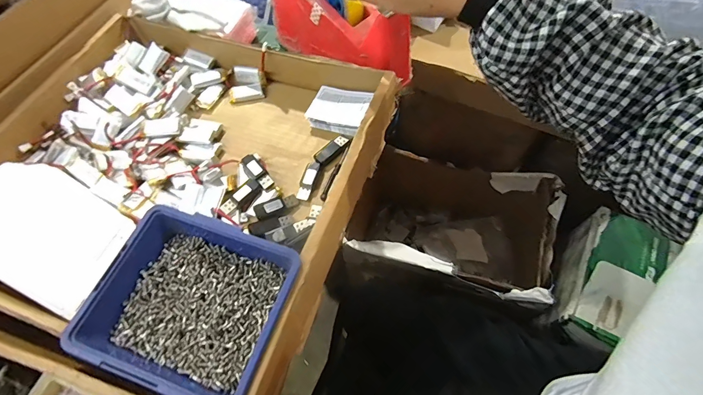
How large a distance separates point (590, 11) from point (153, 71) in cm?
45.9

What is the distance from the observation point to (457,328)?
20.08 inches

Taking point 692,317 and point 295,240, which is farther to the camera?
point 295,240

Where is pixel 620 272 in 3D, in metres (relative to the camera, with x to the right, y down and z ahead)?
(0.524, 0.145, 0.686)

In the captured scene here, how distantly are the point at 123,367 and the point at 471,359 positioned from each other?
37.1 centimetres

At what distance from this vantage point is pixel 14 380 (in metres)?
0.28

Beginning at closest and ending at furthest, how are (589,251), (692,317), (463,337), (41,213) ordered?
(692,317)
(41,213)
(463,337)
(589,251)

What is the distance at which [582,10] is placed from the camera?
247 millimetres

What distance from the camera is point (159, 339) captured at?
10.90 inches

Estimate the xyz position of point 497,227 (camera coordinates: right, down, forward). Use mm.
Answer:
(340, 70, 823)

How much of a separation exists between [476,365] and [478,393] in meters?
0.03

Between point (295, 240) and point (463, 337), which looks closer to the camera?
point (295, 240)

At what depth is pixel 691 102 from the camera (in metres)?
0.23

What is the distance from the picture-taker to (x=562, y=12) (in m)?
0.24

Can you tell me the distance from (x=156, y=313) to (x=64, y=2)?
42.4 cm

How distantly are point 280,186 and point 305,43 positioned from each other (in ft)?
0.64

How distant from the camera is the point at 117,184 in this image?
37.0 centimetres

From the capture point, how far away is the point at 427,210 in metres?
1.05

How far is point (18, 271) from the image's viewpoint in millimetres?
316

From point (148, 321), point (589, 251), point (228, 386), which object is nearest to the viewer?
point (228, 386)

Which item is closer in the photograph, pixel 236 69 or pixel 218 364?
pixel 218 364

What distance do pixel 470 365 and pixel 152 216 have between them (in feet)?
1.28

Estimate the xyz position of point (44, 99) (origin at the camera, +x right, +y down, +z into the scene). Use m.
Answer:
(-0.356, -0.114, 0.410)
